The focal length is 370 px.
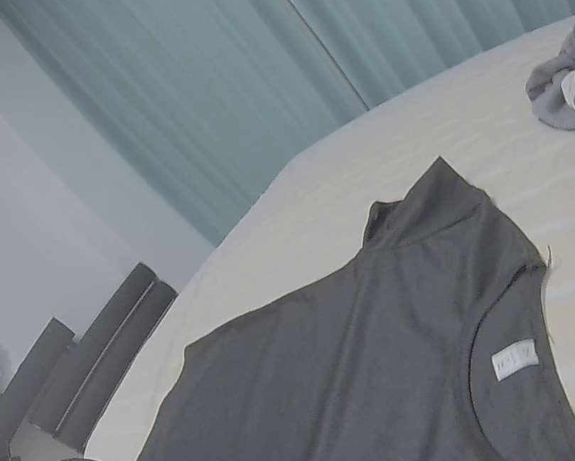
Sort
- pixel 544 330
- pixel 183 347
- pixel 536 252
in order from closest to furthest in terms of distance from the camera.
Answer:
1. pixel 544 330
2. pixel 536 252
3. pixel 183 347

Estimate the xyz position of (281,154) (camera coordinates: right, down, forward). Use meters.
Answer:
(-0.040, -0.427, 2.184)

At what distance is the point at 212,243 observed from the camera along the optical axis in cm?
298.5

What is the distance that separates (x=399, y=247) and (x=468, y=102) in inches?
19.65

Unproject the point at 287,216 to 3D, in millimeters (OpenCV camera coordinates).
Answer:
(0, -34, 955)

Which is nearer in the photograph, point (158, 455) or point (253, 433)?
point (253, 433)

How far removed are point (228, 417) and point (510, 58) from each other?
3.416 ft

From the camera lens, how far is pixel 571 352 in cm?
17.4

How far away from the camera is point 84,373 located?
6.763 feet

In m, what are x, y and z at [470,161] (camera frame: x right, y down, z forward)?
(0.247, -0.108, 0.487)

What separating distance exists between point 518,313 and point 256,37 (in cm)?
192.0

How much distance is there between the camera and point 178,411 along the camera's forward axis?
540 mm

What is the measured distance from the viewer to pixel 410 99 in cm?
117.4

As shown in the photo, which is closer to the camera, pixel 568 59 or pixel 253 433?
pixel 253 433

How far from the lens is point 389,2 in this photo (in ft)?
4.832

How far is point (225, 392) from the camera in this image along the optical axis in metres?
0.470

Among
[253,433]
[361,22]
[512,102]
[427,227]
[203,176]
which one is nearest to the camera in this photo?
[253,433]

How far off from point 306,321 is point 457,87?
0.798 meters

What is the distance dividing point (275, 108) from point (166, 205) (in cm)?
117.8

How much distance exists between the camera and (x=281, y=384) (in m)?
0.383

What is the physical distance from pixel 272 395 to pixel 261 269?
1.313 feet

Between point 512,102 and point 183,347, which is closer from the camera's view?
point 512,102

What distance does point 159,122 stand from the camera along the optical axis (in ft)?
7.866
